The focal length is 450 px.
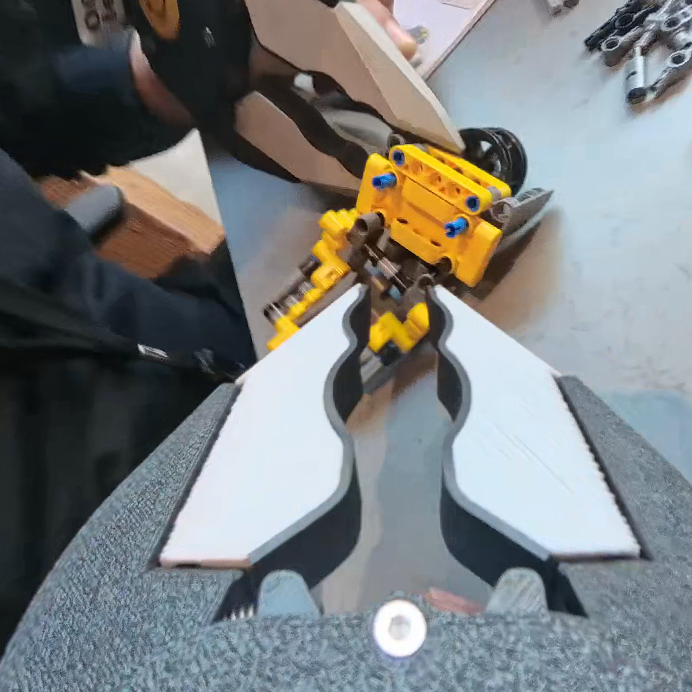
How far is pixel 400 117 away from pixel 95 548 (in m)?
0.154

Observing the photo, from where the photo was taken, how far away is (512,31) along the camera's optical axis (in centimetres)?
21.6

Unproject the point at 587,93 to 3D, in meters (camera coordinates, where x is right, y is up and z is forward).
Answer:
(0.104, 0.108, 0.179)

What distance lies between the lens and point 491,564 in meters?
0.069

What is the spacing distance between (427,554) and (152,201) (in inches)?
40.91

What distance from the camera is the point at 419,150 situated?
155 mm

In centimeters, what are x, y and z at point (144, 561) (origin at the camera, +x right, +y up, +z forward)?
(-2.7, -2.9, 6.7)

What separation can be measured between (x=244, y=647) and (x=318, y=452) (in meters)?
0.032

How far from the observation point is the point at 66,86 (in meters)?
0.322

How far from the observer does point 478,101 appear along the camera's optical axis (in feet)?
0.701

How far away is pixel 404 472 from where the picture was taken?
17.0 centimetres

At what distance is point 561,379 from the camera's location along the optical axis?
9.2 centimetres

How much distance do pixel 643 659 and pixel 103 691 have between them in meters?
0.059

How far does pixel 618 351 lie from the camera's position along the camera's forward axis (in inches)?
5.48

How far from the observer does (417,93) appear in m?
0.159

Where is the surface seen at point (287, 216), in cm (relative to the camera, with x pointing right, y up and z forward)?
(-3.1, 7.5, 26.7)
